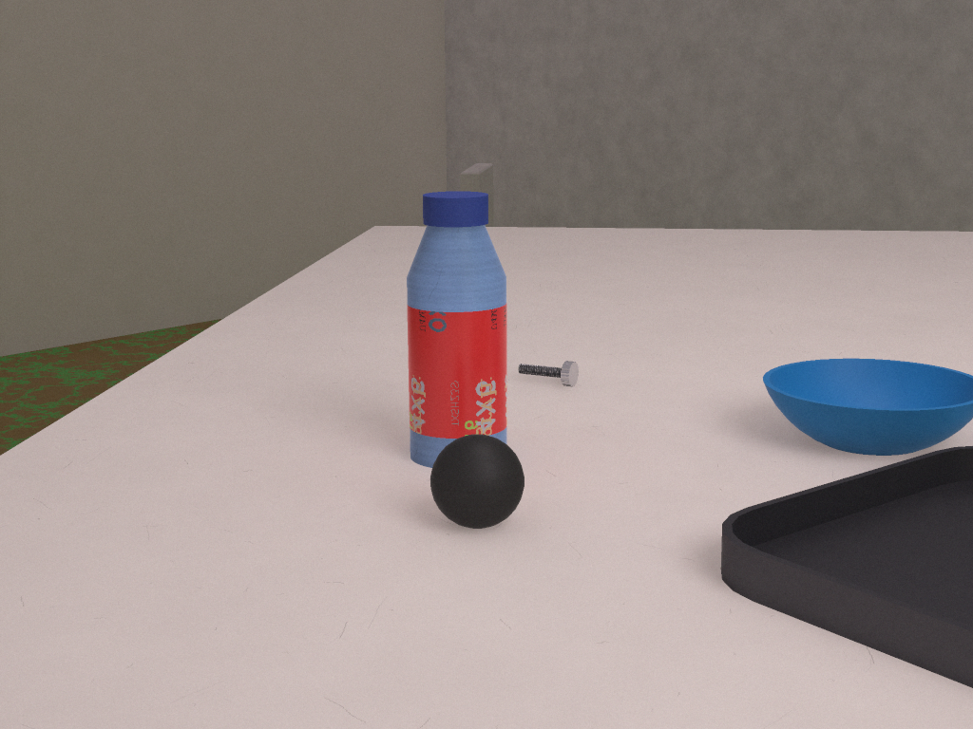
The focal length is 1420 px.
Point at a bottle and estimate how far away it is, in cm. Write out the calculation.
Pixel: (455, 327)
Opposite edges: (408, 329), (506, 328)
Span in pixels = √((506 − 408)² + (329 − 328)²) = 98 px
Actual span ≈ 4.5 cm
Depth = focal length × actual span / span in pixels = 1420 × 4.5 / 98 = 65.2 cm
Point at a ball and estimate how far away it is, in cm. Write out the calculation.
Pixel: (477, 481)
Opposite edges: (444, 448), (510, 514)
Span in pixels = √((510 − 444)² + (514 − 448)²) = 93 px
Actual span ≈ 3.7 cm
Depth = focal length × actual span / span in pixels = 1420 × 3.7 / 93 = 56.5 cm
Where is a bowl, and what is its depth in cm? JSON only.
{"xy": [872, 392], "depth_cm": 72.9}
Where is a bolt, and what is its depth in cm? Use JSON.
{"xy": [564, 373], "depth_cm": 80.0}
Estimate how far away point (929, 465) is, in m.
0.61
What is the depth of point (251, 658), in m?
0.46
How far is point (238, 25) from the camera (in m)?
4.15
